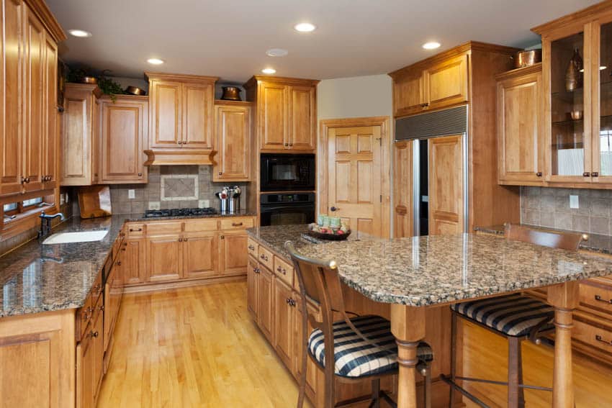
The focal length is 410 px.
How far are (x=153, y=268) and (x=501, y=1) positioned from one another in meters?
4.16

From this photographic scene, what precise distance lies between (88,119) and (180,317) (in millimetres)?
2204

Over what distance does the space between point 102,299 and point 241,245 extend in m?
2.57

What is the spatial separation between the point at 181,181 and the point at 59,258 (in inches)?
117

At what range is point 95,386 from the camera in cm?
216

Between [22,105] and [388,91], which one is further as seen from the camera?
[388,91]

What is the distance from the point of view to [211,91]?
496cm

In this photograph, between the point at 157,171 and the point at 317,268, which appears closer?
the point at 317,268

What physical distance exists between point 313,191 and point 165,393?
317 centimetres

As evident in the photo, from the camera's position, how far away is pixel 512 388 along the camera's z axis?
1697 mm

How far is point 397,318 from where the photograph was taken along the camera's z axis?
4.47 ft

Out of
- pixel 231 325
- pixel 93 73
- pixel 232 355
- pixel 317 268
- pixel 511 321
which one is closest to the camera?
pixel 317 268

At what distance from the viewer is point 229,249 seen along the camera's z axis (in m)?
4.96

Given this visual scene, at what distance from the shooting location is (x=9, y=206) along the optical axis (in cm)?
286

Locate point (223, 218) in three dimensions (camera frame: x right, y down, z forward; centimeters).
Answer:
(-99, 17, 492)

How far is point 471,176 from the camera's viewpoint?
3.71 metres

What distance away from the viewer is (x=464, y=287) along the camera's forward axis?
1.33 meters

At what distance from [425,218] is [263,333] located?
211 cm

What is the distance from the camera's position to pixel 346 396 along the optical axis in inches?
79.3

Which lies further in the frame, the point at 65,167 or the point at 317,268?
the point at 65,167

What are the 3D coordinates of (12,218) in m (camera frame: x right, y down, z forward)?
(-1.91, 0.09, 2.67)

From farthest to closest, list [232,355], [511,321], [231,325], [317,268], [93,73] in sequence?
[93,73]
[231,325]
[232,355]
[511,321]
[317,268]

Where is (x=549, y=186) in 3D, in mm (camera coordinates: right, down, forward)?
(1960, -145, 3301)
